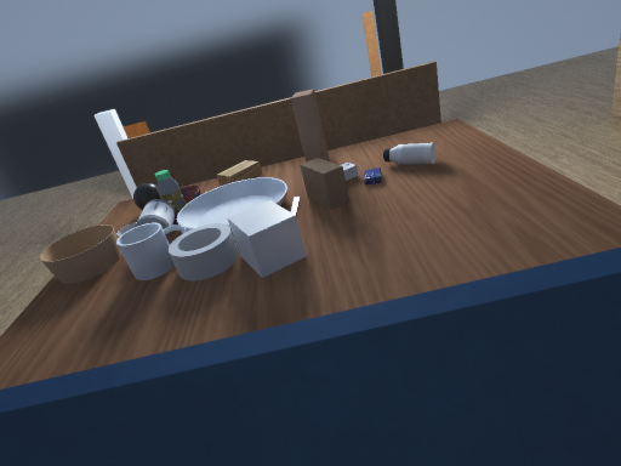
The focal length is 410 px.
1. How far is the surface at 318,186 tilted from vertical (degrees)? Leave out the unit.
0
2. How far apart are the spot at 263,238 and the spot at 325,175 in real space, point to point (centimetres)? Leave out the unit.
21.4
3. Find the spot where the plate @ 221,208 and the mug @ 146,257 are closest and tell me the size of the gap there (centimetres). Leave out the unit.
3.0
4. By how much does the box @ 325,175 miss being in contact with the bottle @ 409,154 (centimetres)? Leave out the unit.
15.2
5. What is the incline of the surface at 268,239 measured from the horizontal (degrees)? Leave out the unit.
90
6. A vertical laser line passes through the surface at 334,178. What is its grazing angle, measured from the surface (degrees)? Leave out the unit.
0
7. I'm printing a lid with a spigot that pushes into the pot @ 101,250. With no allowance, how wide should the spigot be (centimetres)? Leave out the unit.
13.4
